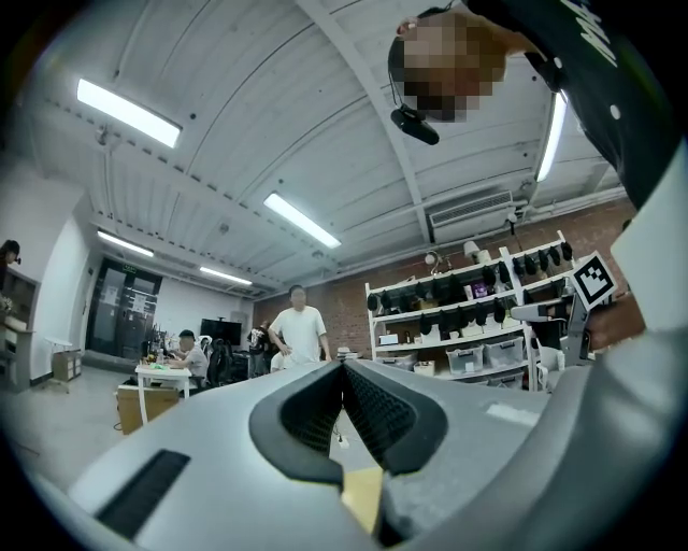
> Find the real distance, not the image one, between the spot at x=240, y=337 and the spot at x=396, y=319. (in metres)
Roughly 4.826 metres in a straight line.
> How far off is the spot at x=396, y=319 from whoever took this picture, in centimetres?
The spot at x=396, y=319 sits about 227.5 centimetres away.
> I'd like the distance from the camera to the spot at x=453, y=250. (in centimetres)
Roughly 256.9 centimetres from the viewpoint.
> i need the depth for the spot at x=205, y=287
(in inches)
The depth is 160.8 inches.
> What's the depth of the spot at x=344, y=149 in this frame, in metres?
1.427 metres.
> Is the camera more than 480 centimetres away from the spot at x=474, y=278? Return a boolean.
False
